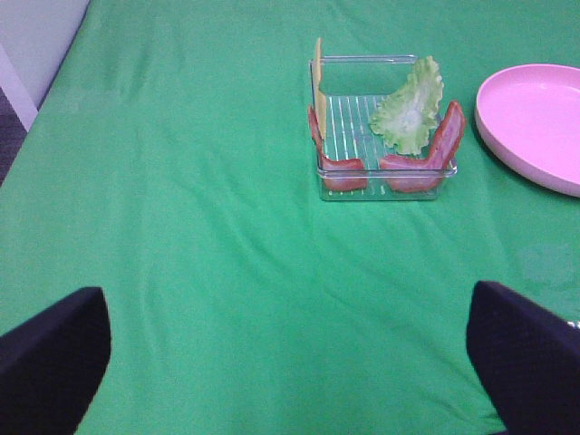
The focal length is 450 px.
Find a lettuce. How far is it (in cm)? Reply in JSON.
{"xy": [403, 118], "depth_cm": 52.5}
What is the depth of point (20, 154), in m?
0.500
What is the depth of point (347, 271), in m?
0.409
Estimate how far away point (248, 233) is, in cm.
43.4
